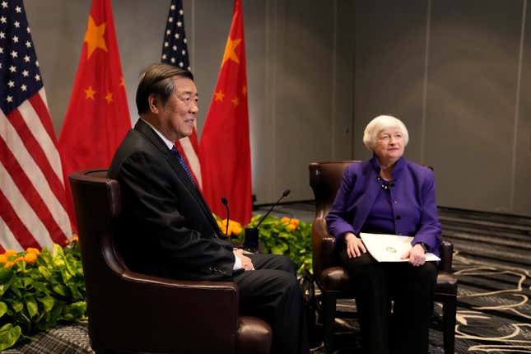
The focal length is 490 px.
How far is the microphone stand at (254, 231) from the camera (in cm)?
254.9
